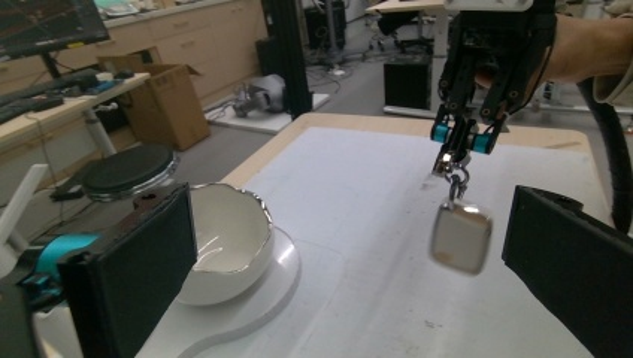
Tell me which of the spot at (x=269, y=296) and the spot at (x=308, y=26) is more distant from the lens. spot at (x=308, y=26)
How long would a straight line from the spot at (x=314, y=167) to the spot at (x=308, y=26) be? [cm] 384.3
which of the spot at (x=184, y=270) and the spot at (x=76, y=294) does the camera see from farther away spot at (x=184, y=270)
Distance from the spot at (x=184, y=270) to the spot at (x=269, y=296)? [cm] 28.2
